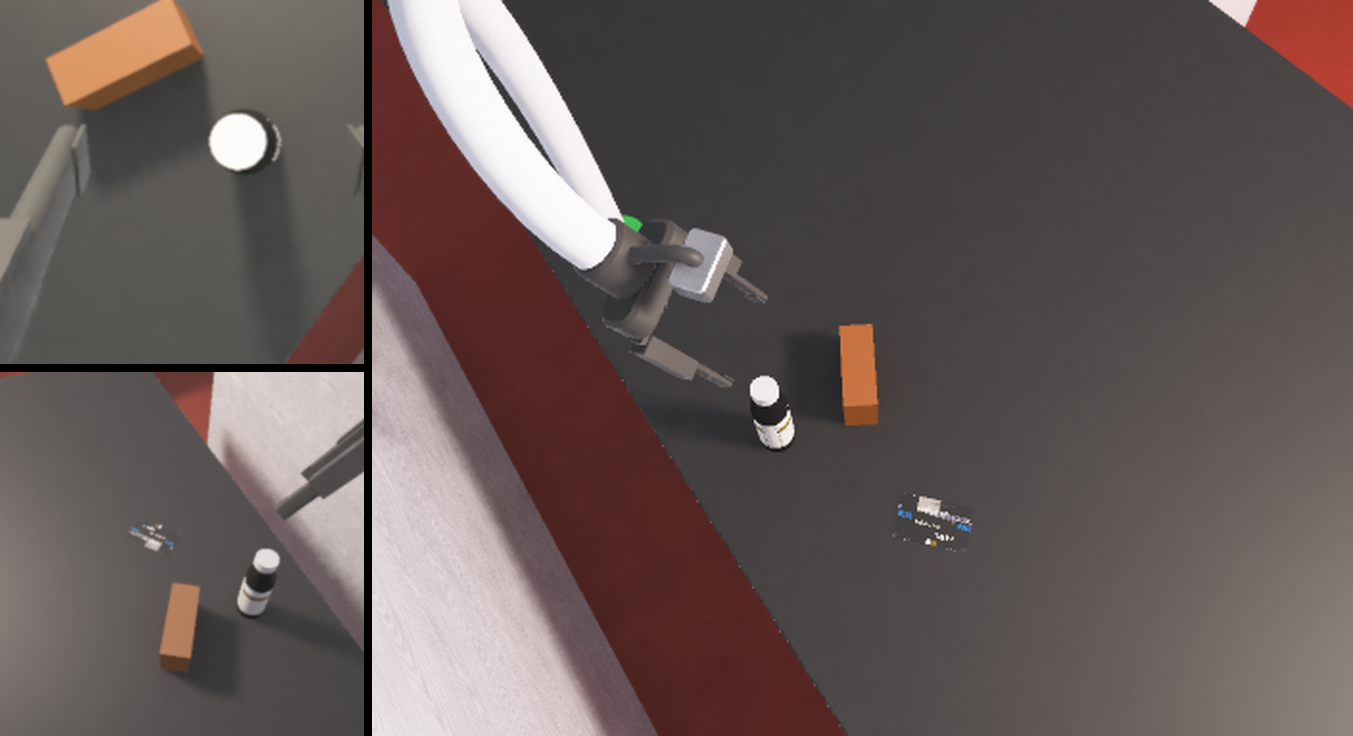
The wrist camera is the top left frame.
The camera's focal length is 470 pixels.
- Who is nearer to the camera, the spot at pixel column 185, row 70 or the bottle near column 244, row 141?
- the bottle near column 244, row 141
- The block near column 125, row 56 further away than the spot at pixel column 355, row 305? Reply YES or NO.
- NO
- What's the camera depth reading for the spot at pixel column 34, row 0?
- about 42.2 cm
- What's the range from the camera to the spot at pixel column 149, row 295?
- about 42.0 cm
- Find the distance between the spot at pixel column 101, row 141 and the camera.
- about 41.9 cm
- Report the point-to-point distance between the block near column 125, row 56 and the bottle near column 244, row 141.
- about 14.0 cm
